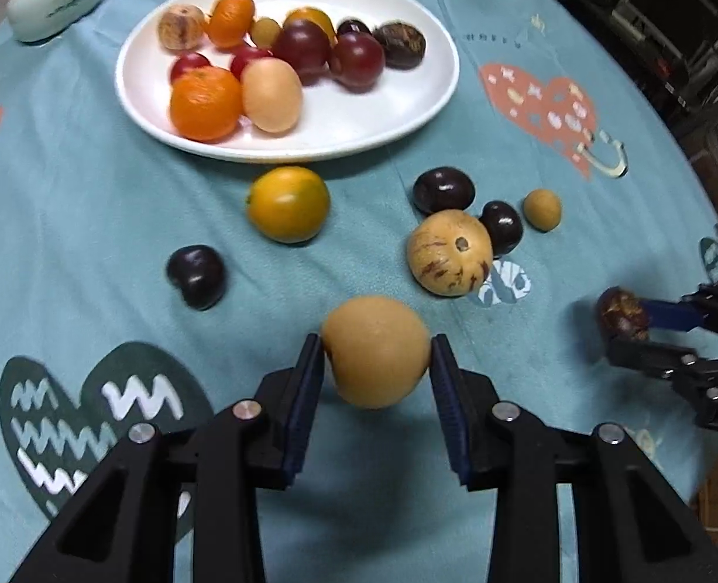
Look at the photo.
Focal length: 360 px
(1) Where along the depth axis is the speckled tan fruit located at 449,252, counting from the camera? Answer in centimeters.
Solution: 17.0 centimeters
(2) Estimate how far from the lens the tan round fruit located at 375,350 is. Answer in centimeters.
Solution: 11.0 centimeters
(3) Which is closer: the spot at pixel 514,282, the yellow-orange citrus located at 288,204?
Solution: the yellow-orange citrus located at 288,204
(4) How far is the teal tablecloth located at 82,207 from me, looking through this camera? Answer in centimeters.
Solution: 16.4 centimeters
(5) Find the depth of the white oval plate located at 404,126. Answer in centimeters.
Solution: 18.1 centimeters
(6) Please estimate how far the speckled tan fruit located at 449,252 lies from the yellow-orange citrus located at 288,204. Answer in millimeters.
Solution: 80 millimeters
